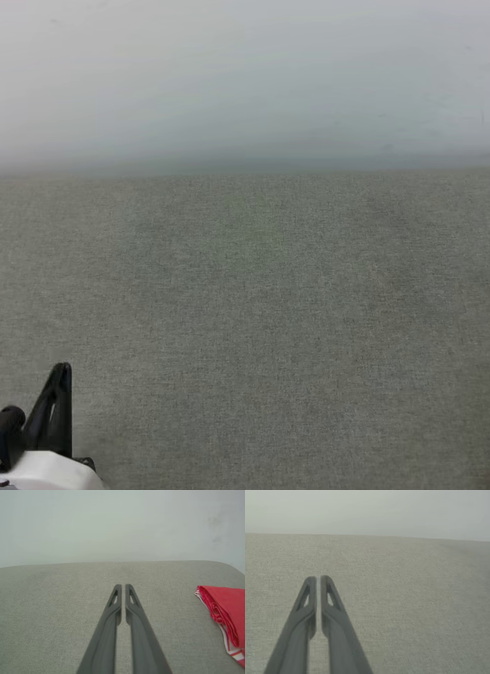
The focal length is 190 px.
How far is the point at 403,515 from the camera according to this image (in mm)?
679

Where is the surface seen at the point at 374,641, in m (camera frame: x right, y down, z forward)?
(0.007, 0.071, 0.237)

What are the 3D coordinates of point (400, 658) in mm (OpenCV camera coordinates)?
(36, 86, 231)

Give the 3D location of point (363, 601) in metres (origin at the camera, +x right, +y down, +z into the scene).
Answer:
(-0.007, 0.028, 0.281)

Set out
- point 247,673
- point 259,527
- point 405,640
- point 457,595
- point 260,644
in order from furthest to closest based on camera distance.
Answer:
1. point 259,527
2. point 457,595
3. point 405,640
4. point 260,644
5. point 247,673

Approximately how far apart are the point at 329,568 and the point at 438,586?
0.618ft

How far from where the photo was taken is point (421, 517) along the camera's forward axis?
0.700 meters

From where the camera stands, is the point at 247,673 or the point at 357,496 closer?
the point at 247,673

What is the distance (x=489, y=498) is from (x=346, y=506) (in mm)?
503

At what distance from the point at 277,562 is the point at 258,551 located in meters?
0.067

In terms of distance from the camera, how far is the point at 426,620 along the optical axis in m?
0.279

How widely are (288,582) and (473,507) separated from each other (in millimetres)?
718

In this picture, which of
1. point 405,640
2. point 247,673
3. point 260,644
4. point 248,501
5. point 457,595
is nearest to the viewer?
point 247,673

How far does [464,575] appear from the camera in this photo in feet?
1.282

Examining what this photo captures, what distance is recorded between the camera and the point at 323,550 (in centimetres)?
38.4

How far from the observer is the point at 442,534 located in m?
0.768

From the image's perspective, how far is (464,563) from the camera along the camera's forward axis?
428 mm

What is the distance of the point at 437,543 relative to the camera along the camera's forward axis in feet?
1.682

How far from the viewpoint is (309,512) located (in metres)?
0.588

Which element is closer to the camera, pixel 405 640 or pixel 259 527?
pixel 405 640

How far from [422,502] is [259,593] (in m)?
0.609

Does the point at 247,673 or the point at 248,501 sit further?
the point at 248,501

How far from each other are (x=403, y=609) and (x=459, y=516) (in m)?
0.599
